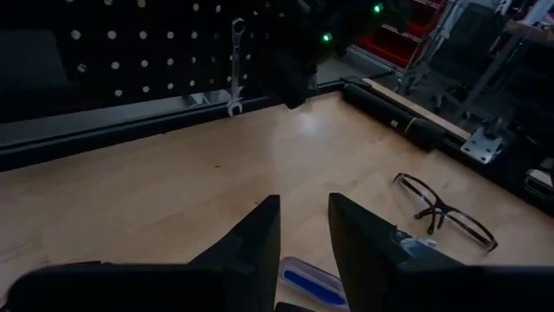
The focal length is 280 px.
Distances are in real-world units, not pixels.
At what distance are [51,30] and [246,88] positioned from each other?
26.3 cm

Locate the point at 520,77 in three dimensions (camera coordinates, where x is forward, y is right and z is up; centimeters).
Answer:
(279.0, 244.0, 81.8)

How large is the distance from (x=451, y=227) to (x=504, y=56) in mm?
2238

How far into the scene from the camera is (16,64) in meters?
0.243

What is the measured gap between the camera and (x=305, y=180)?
0.376 metres

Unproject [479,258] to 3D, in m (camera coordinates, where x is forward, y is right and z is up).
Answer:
(0.343, 0.249, -0.124)

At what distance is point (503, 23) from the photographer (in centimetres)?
201.3

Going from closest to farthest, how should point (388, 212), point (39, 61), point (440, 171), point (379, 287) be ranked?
point (379, 287) → point (39, 61) → point (388, 212) → point (440, 171)

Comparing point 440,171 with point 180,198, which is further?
point 440,171

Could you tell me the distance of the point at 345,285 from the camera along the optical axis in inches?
3.43

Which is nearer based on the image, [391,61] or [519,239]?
[519,239]

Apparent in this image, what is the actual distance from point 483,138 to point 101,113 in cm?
69.9

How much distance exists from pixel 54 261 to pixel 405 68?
3579mm

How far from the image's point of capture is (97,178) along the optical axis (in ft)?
0.954

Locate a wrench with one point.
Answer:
(235, 64)

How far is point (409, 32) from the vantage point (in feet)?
9.980

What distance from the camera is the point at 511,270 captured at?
3.5 centimetres

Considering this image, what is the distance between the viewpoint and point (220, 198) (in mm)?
313
